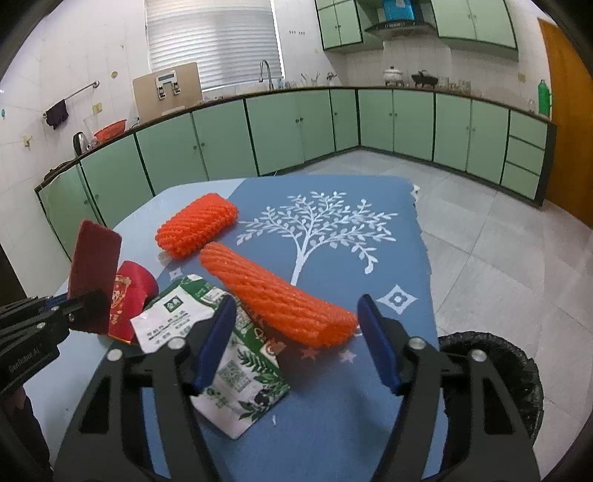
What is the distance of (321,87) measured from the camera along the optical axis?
1805 millimetres

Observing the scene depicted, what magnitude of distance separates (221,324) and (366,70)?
127.51 inches

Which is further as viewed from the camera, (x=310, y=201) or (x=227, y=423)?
(x=310, y=201)

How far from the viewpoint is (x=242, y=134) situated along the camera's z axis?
5.220 feet

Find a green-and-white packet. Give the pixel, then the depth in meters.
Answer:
(237, 367), 0.116 meters

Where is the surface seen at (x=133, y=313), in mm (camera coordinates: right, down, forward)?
(-144, 62, 153)

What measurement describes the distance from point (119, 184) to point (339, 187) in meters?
1.508

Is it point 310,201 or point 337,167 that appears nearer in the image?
point 310,201

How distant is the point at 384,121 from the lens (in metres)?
2.005

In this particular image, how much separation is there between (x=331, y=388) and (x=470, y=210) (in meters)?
1.549

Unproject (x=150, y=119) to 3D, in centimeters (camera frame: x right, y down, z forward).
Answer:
(-111.6, -93.4, 126.0)

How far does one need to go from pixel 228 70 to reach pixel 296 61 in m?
0.849

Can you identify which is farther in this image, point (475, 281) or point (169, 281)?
point (475, 281)

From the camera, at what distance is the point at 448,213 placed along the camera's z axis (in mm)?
1170

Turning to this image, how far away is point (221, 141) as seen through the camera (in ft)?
4.987

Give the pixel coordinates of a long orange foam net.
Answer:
(274, 296)

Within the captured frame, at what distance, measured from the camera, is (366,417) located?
103 millimetres

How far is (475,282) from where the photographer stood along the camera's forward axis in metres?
0.732

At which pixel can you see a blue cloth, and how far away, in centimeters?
[370, 408], 10.8 centimeters

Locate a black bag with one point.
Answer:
(516, 378)

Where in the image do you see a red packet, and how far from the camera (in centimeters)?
(129,296), 16.4 centimeters

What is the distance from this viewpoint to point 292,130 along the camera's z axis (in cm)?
183.2
